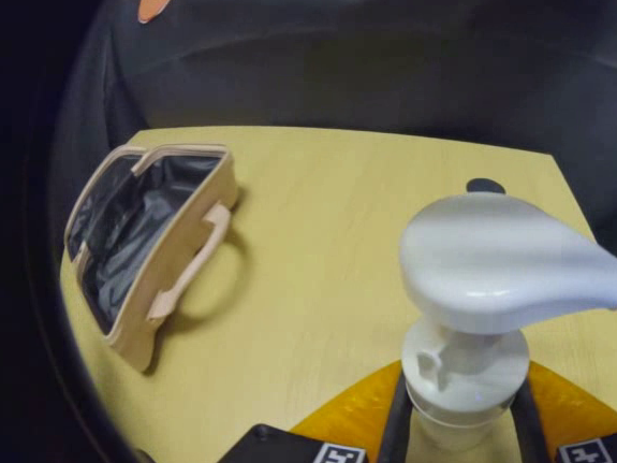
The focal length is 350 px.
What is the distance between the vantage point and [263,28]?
1.810 ft

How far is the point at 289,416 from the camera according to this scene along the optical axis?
241 mm

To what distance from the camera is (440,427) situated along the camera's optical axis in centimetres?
11.5

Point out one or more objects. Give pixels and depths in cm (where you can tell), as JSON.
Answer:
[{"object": "suitcase", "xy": [142, 246]}, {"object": "white pump bottle", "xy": [490, 278], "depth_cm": 6.5}]

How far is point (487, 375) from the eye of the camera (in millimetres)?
94

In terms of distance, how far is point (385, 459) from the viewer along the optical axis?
7.5cm

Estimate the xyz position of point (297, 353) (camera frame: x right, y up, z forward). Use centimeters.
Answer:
(-1.6, -11.5, 28.6)

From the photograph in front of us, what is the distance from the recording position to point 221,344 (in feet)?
1.003

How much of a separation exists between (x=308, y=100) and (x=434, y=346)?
2.038ft

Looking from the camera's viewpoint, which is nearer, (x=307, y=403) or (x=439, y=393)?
(x=439, y=393)

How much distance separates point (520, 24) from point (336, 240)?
48.2 cm

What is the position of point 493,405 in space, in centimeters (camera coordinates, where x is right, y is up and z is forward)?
(5.5, -6.7, 9.1)

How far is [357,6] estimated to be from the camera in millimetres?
484

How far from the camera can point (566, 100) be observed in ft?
1.487

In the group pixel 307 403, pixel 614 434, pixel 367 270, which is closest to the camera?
pixel 614 434

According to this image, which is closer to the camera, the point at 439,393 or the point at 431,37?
the point at 439,393

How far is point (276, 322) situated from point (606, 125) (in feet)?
2.157

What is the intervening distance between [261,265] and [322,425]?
28.4cm
